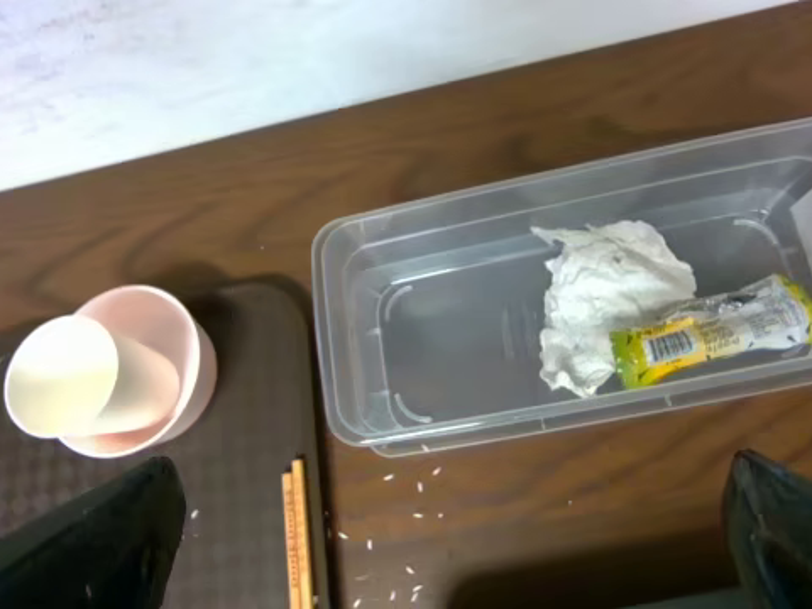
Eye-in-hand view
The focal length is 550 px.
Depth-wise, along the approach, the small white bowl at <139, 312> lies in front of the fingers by 11 inches.
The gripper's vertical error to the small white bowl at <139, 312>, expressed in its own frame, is 4 inches down.
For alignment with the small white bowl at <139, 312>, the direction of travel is left.
